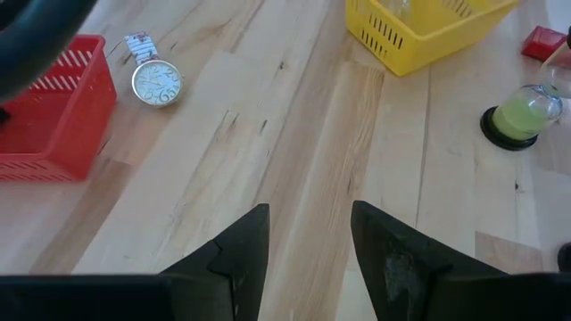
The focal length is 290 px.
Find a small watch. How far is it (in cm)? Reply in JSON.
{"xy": [157, 78], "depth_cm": 24.9}
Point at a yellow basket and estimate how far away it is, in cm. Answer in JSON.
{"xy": [437, 18], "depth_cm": 33.9}
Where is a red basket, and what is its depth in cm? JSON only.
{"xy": [64, 143], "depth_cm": 18.7}
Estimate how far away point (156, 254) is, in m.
0.199
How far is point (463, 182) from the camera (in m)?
0.234
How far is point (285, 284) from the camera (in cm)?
19.2
